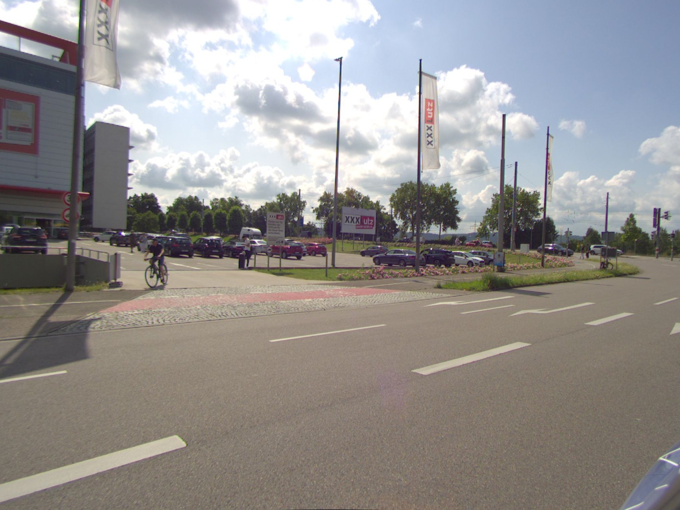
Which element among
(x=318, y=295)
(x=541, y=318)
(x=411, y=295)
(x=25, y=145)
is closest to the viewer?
(x=541, y=318)

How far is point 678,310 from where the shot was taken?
11.5 metres

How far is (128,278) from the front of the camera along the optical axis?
52.3 feet

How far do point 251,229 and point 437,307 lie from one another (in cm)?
6314

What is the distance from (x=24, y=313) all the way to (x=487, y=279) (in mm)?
15894

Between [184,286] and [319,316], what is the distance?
6.54 metres

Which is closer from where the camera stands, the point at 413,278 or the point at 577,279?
the point at 413,278

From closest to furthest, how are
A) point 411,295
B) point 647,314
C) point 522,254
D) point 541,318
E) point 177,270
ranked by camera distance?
point 541,318
point 647,314
point 411,295
point 177,270
point 522,254

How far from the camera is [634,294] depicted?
15.8 metres

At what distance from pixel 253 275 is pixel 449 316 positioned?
1186 cm

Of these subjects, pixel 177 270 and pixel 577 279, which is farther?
pixel 577 279

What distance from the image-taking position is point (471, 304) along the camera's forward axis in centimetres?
1305

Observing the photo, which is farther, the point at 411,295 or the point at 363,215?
the point at 363,215

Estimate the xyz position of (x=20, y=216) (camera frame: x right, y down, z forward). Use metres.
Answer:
(-44.81, -5.14, 58.54)

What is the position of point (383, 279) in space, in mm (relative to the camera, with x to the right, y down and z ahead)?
(2017, 1092, 19534)

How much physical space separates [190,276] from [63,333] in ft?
34.4

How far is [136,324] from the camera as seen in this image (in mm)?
8711

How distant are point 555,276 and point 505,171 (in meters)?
8.03

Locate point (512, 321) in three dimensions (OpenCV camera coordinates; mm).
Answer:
(3828, 1425, 9436)

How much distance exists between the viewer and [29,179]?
58.6 metres

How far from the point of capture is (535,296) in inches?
606

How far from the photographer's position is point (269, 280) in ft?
58.3

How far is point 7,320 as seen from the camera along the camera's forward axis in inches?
319
